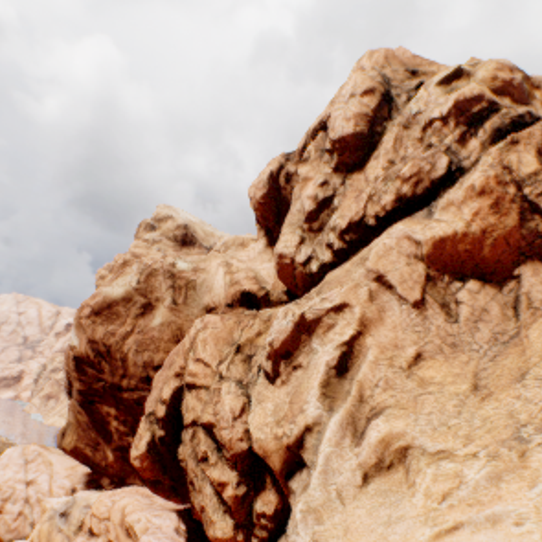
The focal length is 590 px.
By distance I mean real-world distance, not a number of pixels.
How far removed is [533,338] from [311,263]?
8.75 meters

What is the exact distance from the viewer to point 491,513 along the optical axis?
1309 centimetres

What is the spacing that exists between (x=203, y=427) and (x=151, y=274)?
1463 centimetres

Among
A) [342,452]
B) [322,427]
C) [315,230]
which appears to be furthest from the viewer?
[315,230]

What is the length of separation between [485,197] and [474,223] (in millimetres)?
920

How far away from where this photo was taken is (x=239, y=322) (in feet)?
77.1

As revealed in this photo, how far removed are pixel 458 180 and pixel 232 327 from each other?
9883 mm

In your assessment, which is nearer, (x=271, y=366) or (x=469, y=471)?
(x=469, y=471)

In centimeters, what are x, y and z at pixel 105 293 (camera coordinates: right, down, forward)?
(-985, 148, 3464)

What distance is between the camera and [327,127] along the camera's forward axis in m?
25.6

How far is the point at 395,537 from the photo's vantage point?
12894mm

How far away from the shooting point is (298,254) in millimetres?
24036

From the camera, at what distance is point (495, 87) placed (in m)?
23.8

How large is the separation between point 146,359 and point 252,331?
11.9 m

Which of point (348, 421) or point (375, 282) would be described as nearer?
point (348, 421)

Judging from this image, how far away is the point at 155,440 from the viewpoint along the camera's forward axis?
74.0 feet

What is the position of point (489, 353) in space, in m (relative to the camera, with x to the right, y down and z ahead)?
(6.71, 2.65, 18.15)

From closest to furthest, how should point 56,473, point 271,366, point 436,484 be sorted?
point 436,484
point 271,366
point 56,473

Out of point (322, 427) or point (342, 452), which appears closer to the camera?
point (342, 452)

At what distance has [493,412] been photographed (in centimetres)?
1574

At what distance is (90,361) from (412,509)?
82.9ft

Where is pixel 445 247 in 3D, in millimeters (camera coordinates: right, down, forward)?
(5658, -649, 19639)

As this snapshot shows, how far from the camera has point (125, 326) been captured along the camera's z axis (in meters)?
33.9
